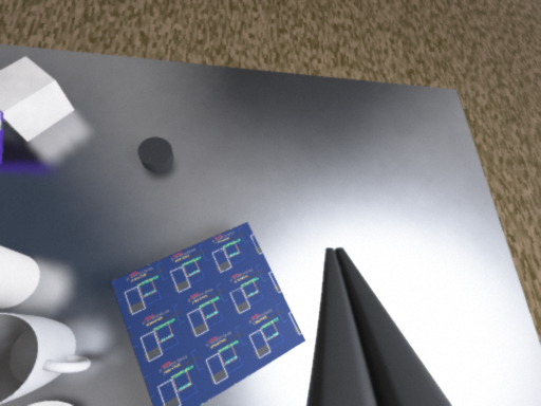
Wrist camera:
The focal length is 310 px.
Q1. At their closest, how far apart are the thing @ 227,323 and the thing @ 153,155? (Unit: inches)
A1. 6

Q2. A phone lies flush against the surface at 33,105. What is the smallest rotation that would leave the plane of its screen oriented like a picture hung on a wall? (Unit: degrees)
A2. 0

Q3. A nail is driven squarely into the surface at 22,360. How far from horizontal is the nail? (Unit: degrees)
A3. 90

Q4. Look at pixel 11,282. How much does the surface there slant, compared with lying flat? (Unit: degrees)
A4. 90

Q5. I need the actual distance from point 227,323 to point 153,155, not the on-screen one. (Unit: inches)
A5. 11

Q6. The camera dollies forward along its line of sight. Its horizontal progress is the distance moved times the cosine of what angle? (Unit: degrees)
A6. 66

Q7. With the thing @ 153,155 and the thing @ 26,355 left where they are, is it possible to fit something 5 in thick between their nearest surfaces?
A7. Yep.

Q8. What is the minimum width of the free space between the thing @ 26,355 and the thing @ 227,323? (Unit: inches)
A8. 2

